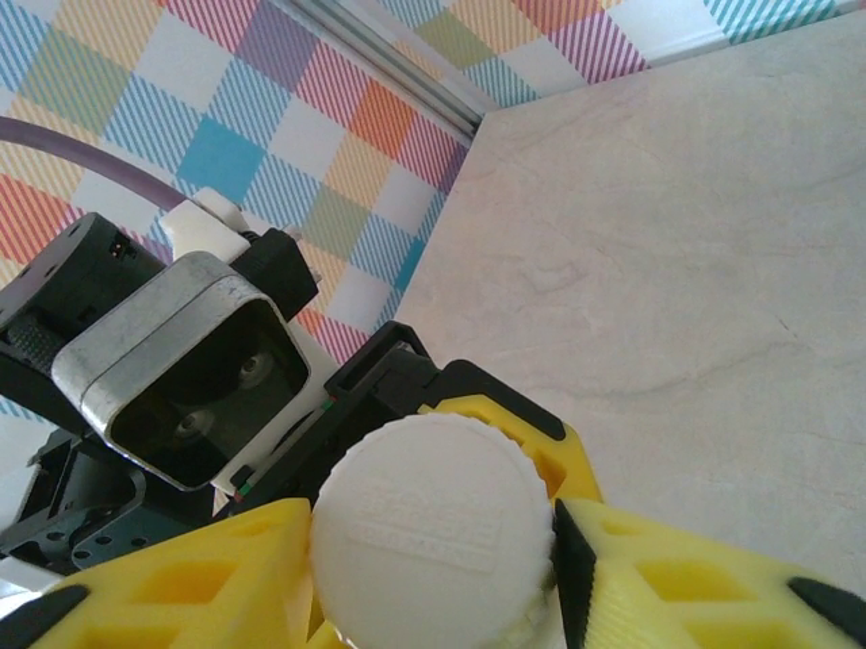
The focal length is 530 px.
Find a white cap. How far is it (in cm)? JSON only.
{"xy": [430, 541], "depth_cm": 8.2}
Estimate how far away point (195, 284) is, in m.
0.111
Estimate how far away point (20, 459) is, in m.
0.606
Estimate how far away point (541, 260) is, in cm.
57.8
